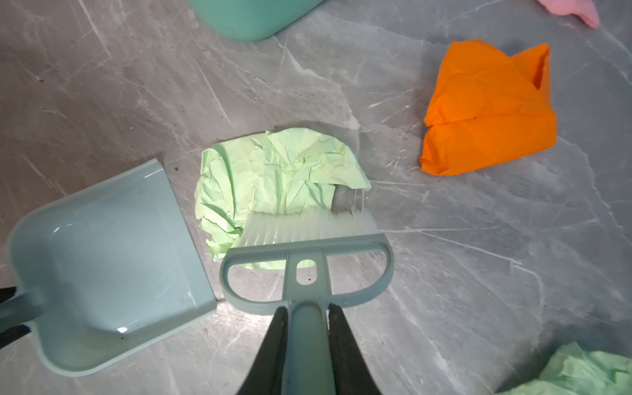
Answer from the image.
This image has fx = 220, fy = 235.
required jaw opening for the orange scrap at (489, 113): 9.4 cm
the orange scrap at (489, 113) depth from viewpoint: 17.1 cm
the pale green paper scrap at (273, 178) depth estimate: 18.7 cm
